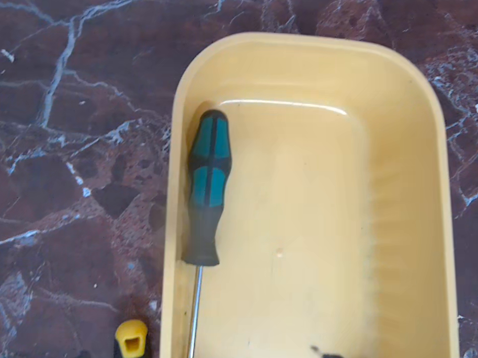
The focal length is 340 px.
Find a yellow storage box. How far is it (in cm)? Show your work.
Position in the image: (448, 248)
Edge pixels: (164, 260), (453, 260)
Size in pixels = 453 - 164 = 289 px
True size ≈ 16.4 cm
Depth = focal length · true size / size in pixels = 340 · 16.4 / 289 = 19.3 cm
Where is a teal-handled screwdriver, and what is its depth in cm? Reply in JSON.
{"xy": [206, 188], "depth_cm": 22.4}
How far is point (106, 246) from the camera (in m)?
0.243
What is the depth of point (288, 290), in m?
0.246
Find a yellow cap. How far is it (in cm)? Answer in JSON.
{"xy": [131, 331], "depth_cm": 21.6}
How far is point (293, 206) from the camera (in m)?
0.254
